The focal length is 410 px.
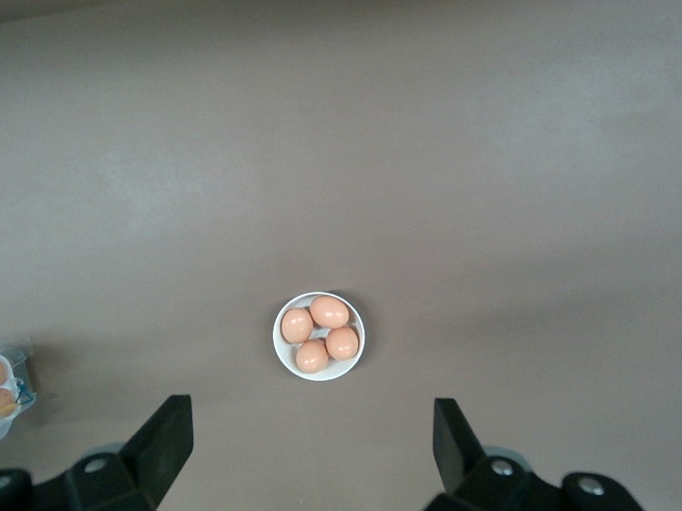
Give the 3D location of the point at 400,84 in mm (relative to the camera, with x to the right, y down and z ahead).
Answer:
(73, -224, 534)

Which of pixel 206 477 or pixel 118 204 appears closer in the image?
pixel 118 204

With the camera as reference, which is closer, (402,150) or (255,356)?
(402,150)

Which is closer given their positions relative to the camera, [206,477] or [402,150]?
[402,150]

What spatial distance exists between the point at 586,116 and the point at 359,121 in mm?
296

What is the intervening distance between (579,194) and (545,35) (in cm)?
20.9

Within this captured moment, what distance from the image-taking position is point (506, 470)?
10.2 cm

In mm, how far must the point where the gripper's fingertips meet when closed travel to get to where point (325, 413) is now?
461

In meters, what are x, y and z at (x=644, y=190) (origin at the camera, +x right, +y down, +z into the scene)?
(0.399, -0.089, 0.543)

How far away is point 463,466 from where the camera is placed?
11.3cm

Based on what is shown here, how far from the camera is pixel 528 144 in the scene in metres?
0.539

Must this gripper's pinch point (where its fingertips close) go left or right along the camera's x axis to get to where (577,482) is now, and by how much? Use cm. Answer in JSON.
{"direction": "right", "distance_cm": 6.6}

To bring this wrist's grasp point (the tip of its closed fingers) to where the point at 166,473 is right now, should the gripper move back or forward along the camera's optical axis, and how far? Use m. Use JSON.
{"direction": "back", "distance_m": 0.036}

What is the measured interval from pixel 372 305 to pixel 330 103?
27.5cm

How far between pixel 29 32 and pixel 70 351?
43.6 centimetres

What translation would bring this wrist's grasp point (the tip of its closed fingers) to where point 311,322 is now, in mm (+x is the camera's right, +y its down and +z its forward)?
(-31, 25, 377)

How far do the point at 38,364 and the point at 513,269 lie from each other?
0.691 m

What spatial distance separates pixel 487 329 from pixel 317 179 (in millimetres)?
313

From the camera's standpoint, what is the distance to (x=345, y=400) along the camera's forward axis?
0.591 metres

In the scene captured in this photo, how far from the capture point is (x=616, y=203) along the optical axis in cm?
54.6

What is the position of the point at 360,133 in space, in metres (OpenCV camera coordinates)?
(0.022, -0.163, 0.543)

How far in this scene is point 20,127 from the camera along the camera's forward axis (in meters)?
0.552

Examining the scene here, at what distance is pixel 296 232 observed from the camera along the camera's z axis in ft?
1.842

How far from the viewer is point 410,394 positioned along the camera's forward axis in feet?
1.924

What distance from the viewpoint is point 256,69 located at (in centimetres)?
53.5
